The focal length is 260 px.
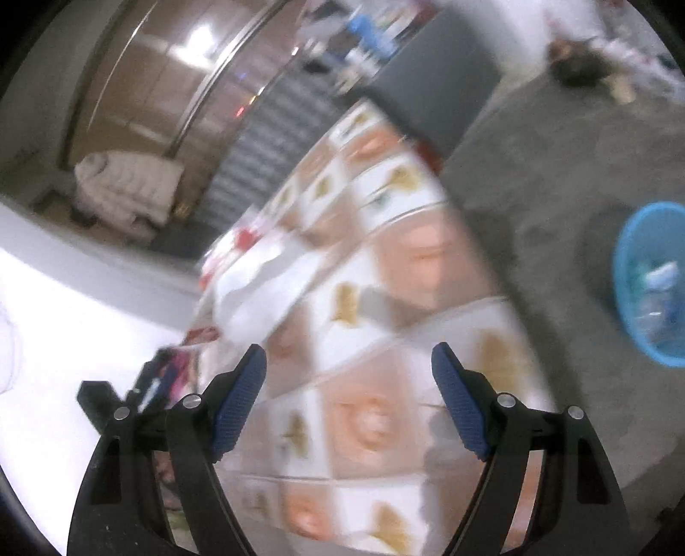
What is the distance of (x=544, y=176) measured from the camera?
0.500m

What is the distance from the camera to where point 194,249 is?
6.132 ft

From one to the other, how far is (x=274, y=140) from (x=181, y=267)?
127.4cm

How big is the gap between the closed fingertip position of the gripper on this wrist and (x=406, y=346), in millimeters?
42

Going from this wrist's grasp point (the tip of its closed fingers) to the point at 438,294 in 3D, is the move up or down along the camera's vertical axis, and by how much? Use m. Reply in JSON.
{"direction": "up", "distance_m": 0.027}

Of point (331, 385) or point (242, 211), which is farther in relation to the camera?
point (242, 211)

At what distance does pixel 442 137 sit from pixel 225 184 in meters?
1.990

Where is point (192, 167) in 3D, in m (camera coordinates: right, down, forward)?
(-1.374, -0.981, 1.850)

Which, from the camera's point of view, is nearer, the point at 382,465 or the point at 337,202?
the point at 382,465

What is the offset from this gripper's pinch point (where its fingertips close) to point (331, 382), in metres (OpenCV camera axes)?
(-0.016, 0.044, 0.064)

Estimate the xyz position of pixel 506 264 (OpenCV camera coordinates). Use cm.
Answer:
(36.2, -3.5, 53.3)

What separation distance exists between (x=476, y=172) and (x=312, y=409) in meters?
0.753

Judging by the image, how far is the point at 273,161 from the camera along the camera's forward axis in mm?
2045

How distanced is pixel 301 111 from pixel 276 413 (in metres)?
2.187

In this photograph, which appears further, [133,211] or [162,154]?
[162,154]

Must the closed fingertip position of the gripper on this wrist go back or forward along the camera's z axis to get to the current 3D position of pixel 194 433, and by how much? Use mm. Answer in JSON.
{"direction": "back", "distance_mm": 74}

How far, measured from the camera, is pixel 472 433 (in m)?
0.067

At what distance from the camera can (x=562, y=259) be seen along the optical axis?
16.92 inches

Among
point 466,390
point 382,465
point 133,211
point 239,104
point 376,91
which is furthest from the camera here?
point 239,104

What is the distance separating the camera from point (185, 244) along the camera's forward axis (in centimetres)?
184.5

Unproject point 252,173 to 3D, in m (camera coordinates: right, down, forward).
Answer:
(-0.855, -0.938, 2.071)

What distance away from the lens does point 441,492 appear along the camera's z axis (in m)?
0.099

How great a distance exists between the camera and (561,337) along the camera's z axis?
0.391m

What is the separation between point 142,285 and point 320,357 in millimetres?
1549

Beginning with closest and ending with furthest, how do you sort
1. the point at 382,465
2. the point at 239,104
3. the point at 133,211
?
the point at 382,465 < the point at 133,211 < the point at 239,104

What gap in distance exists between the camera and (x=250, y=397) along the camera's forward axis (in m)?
0.091

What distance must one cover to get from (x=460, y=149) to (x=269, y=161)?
1778mm
